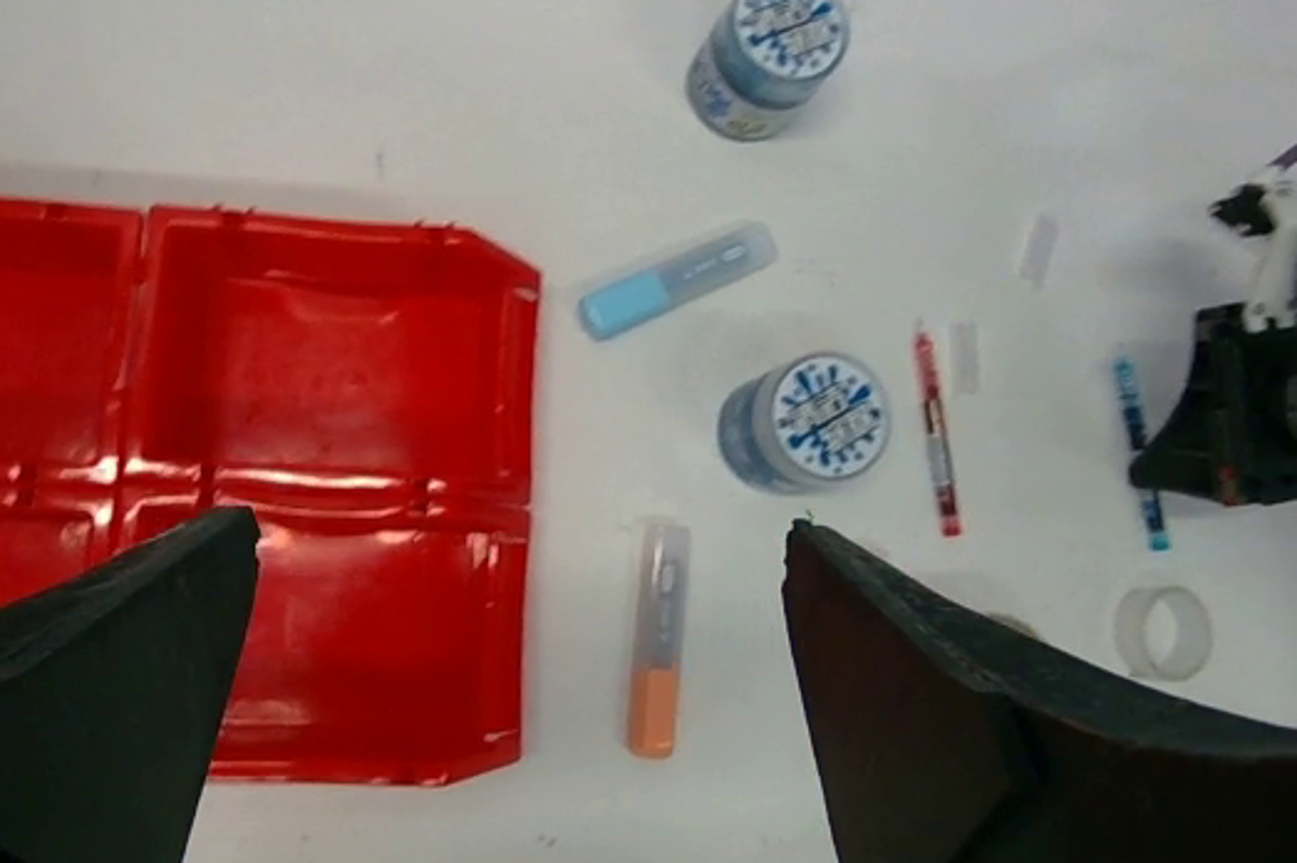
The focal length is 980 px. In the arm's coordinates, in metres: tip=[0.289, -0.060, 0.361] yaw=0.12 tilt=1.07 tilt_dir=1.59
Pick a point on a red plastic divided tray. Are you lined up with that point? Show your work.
Red plastic divided tray: at (11, 388)
Going straight down, the gripper lands at: (412, 579)
Error right in the image ≈ -0.196 m
Error up in the image ≈ 0.088 m
Image right, in the arm's axes = (cos(yaw), sin(yaw)) = (cos(0.12), sin(0.12)) = (0.993, 0.120)
Image up, in the arm's axes = (-sin(yaw), cos(yaw)) = (-0.120, 0.993)
Move = error right × image right + error up × image up = -0.196 × (0.993, 0.120) + 0.088 × (-0.120, 0.993) = (-0.205, 0.064) m
New position = tip + move = (0.289, -0.060) + (-0.205, 0.064) = (0.084, 0.004) m
Length of the move = √((-0.205)² + 0.064²) = 0.215 m
Lined up (within 0.02 m)? 0.215 ≥ 0.02, so no
